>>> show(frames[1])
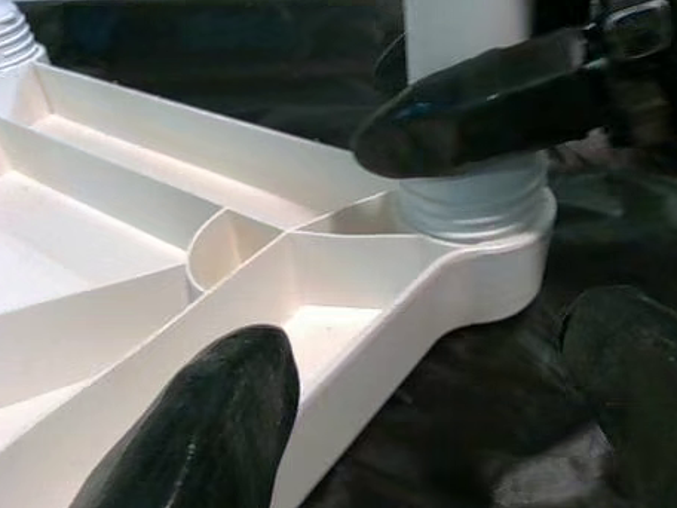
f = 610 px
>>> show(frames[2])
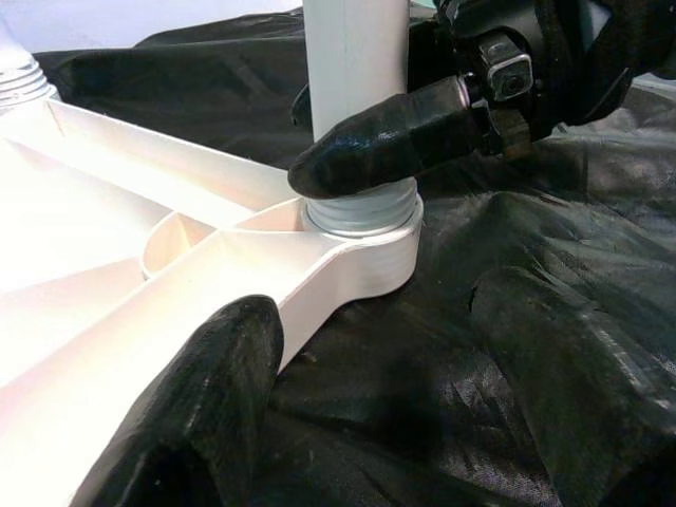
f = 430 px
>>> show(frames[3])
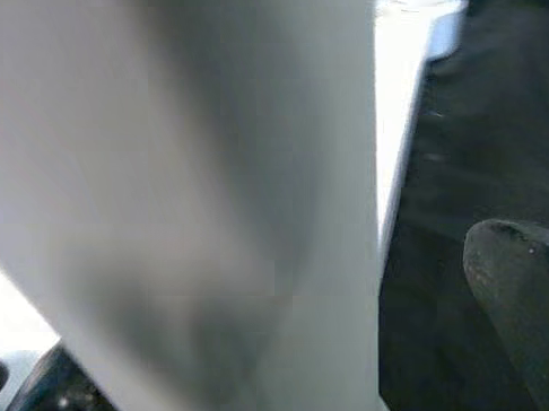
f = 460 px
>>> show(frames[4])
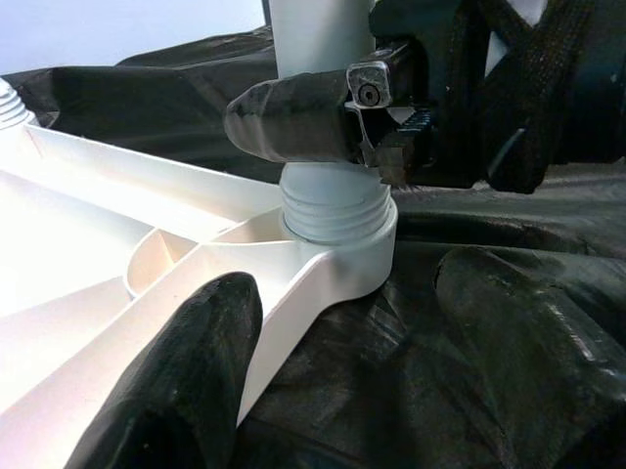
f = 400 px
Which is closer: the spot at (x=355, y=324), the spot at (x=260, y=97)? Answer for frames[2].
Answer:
the spot at (x=355, y=324)
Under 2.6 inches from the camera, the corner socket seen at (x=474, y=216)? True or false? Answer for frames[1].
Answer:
false
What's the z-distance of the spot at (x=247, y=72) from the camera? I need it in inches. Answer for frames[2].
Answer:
14.4 inches
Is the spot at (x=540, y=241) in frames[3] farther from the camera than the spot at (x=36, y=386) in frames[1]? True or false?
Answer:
false
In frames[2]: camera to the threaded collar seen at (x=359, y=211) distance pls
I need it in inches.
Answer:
6.3 inches
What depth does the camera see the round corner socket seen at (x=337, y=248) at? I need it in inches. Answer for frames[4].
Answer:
5.9 inches
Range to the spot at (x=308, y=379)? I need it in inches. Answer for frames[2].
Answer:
6.1 inches
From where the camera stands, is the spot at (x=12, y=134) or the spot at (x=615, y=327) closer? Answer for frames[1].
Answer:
the spot at (x=615, y=327)
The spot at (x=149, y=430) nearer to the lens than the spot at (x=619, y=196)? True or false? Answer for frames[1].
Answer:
true
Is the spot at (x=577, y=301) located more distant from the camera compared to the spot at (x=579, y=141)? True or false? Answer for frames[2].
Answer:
false
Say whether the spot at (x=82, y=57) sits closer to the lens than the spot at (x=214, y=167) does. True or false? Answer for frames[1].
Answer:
false
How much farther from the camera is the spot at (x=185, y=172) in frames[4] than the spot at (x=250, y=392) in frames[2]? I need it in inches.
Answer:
5.1 inches
